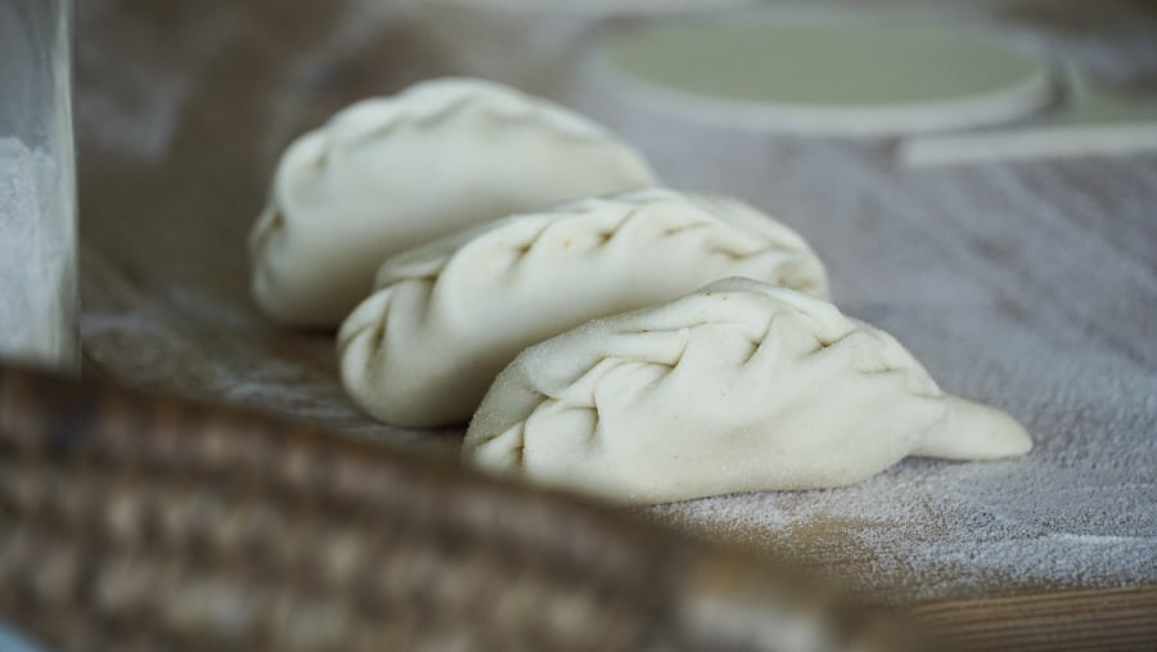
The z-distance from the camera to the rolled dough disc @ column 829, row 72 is 66.3cm.
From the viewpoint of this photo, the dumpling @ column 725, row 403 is 40.7cm away.
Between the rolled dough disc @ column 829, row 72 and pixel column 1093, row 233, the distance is 13.1cm.
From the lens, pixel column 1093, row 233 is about 55.3cm away.
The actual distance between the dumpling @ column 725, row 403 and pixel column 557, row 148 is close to 10.7cm.
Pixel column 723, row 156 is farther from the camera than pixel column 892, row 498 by 17.9cm.
